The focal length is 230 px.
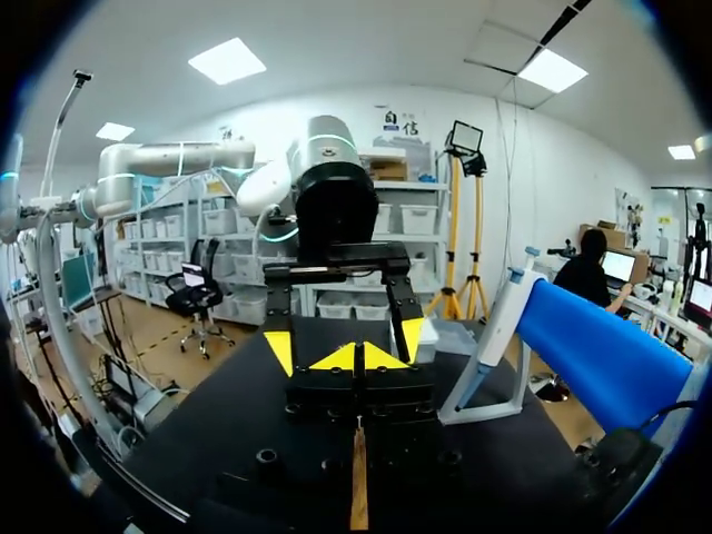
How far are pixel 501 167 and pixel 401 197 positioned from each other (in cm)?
122.7

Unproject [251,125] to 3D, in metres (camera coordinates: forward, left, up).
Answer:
(2.272, 1.305, 1.618)

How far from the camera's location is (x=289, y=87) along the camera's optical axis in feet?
6.73

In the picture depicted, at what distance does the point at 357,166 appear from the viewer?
0.586ft

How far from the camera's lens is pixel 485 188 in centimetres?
216.1

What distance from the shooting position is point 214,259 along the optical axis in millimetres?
1985

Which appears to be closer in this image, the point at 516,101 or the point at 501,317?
the point at 501,317

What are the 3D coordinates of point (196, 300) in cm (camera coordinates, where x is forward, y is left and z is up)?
(147.2, 126.6, -31.8)

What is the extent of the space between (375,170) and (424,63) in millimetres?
1235

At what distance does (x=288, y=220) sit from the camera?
0.24 metres

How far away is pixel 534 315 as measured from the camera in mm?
196

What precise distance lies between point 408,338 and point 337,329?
0.54m

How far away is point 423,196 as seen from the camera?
2.17 m

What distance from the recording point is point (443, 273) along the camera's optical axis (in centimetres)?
207.4

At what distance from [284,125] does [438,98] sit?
1755 millimetres

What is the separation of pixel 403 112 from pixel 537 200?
1837 millimetres

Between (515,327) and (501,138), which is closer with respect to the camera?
(515,327)

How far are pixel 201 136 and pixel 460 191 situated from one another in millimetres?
3342

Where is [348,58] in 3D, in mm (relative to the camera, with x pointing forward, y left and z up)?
(1585, 109, 1870)

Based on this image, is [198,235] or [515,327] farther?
[198,235]

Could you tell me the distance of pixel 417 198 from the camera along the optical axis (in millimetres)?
2178

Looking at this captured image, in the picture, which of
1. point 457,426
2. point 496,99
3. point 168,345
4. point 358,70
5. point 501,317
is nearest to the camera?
point 501,317

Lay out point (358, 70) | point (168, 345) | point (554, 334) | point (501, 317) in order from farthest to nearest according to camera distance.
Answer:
point (358, 70) > point (168, 345) > point (501, 317) > point (554, 334)
